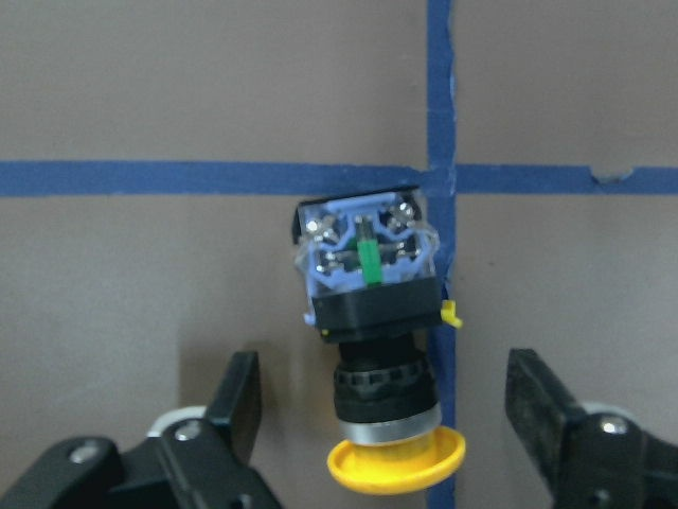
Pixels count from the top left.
Looking at this photo, what's the depth of point (229, 285)?
14.9cm.

What's the camera depth reading for point (269, 111)?
15.0cm.

Compute the depth of point (608, 188) in camera coordinates.
17.1cm.

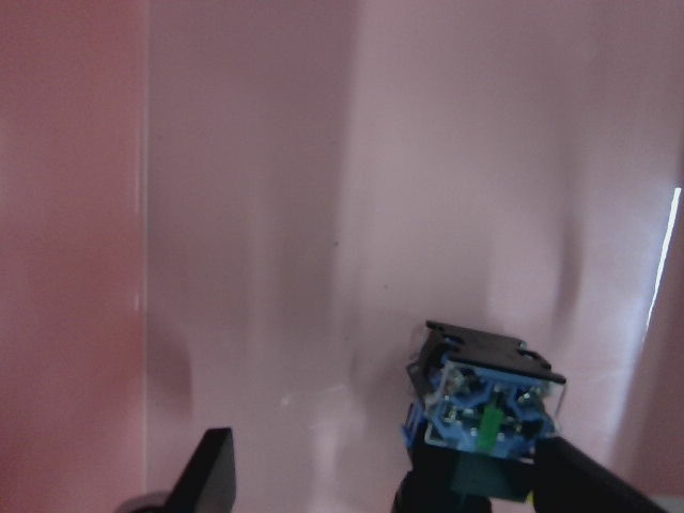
Looking at this photo, what's the depth of point (251, 104)?
14.0cm.

What's the camera depth reading for point (288, 352)?
15.6cm.

Compute the depth of point (402, 142) in camera coordinates.
14.2cm.

